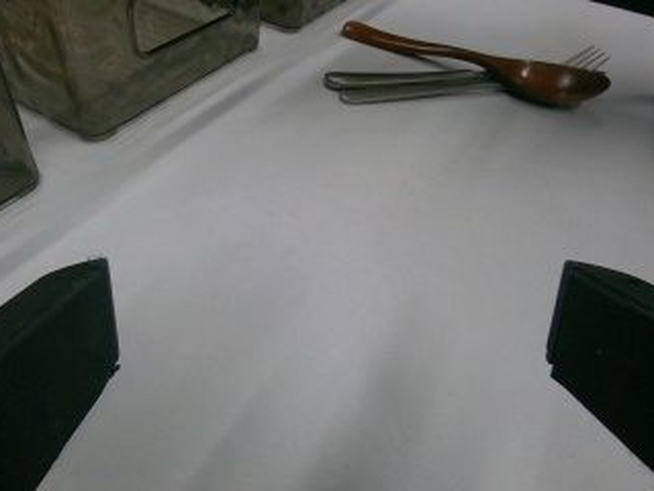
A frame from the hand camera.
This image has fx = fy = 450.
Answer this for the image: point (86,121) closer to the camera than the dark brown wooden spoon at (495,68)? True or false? true
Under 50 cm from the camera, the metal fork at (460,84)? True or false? true
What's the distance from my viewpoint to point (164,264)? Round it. 17 cm
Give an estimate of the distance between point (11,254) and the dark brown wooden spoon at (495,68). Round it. 30 cm
